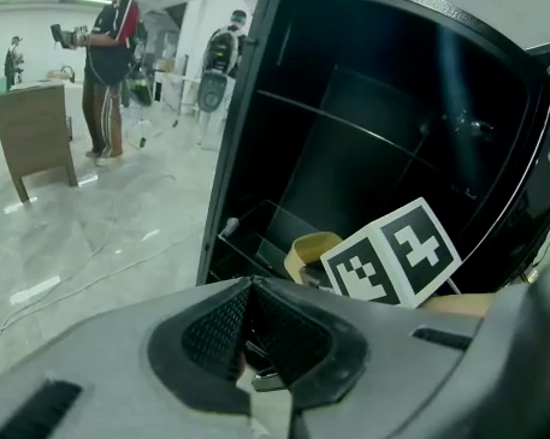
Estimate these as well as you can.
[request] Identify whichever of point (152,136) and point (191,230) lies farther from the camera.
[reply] Point (152,136).
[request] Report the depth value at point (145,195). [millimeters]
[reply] 1126 millimeters.
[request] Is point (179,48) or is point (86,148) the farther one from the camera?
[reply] Point (179,48).
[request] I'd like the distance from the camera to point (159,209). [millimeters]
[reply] 1094 millimeters.
